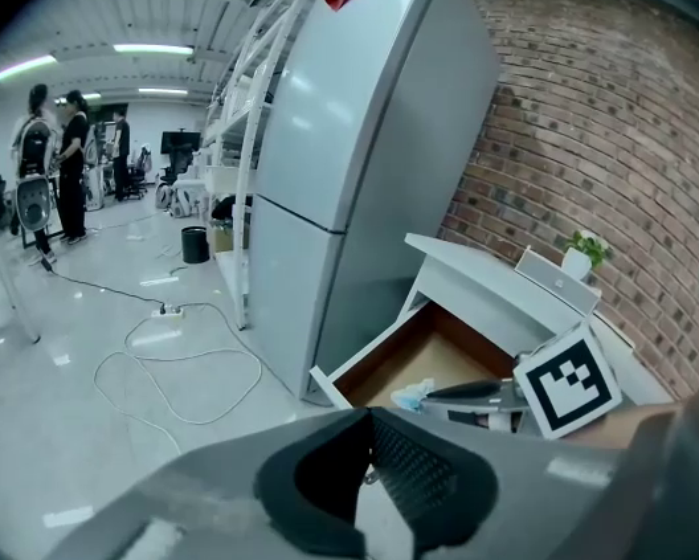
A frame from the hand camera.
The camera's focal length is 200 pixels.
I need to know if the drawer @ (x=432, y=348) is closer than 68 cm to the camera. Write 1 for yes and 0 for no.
1
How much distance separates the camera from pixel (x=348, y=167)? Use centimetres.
36.0 cm
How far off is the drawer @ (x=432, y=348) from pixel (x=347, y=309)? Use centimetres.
28.1 cm
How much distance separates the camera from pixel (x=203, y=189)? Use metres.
1.291 m
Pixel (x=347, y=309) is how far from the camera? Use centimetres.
59.8 cm
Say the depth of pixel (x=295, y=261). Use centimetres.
52.2 cm
